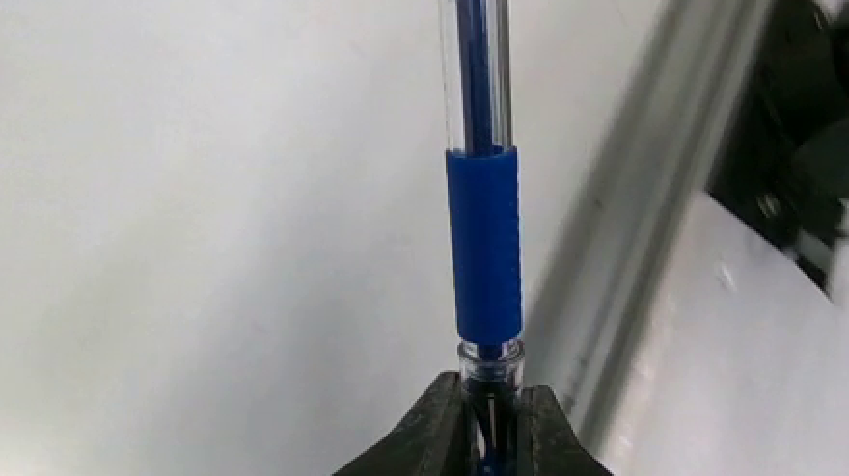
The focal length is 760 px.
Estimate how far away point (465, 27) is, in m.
0.106
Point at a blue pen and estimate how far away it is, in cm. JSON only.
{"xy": [483, 199], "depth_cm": 11.5}
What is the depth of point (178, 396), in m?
0.299
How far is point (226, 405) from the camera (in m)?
0.308
